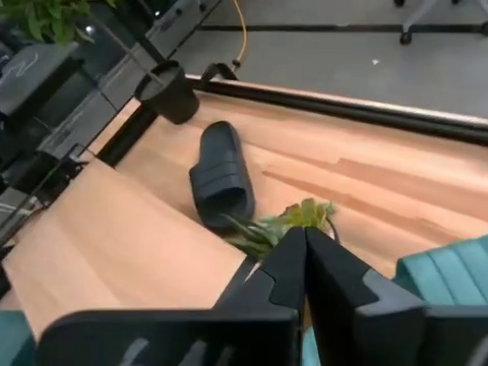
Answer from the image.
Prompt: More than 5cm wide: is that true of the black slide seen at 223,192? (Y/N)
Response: Y

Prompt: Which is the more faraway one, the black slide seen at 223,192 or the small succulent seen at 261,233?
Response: black slide

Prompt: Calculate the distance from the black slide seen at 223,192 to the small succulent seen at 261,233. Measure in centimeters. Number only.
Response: 15.5

